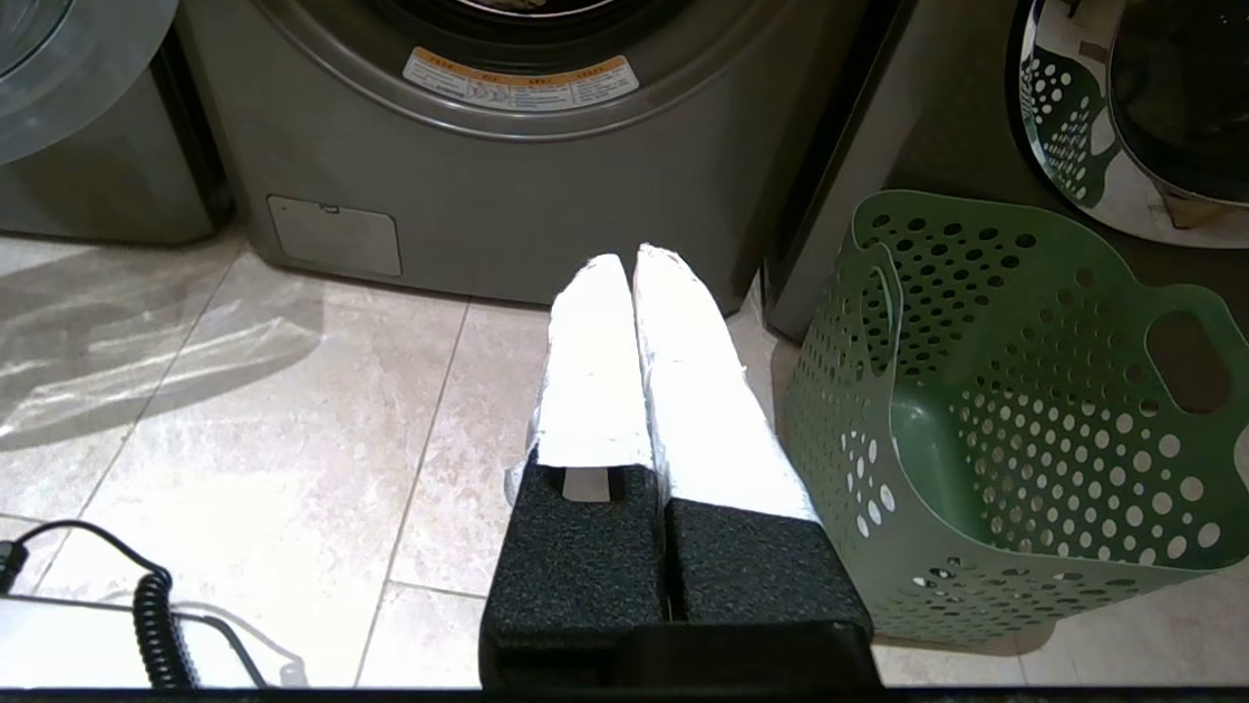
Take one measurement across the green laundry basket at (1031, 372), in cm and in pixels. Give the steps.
Physical size ≈ 42.2 cm
Edges: (1002, 634), (1049, 212)
Size in pixels = √((1049 - 1002)² + (634 - 212)²) = 425 px
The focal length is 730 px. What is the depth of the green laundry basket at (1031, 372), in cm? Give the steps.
Depth = focal length · physical size / size in pixels = 730 · 42.2 / 425 = 72.5 cm
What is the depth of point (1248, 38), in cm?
60.5
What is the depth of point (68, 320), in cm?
93.9
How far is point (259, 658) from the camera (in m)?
0.700
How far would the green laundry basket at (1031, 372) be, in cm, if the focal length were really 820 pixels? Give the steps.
Depth = focal length · physical size / size in pixels = 820 · 42.2 / 425 = 81.4 cm
